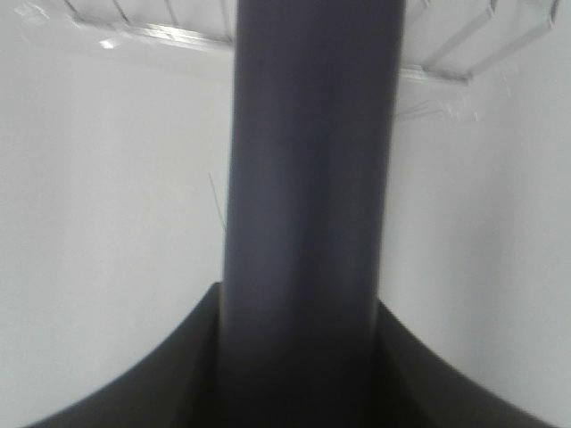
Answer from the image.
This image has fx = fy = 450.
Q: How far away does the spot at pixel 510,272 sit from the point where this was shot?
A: Maybe 352 millimetres.
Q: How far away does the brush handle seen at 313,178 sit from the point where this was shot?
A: Maybe 83 millimetres.
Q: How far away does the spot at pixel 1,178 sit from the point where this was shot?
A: Maybe 330 millimetres.
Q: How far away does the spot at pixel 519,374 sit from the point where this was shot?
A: Maybe 352 millimetres.
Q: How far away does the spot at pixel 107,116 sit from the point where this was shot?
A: Maybe 336 millimetres.
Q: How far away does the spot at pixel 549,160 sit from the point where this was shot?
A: Maybe 355 millimetres.
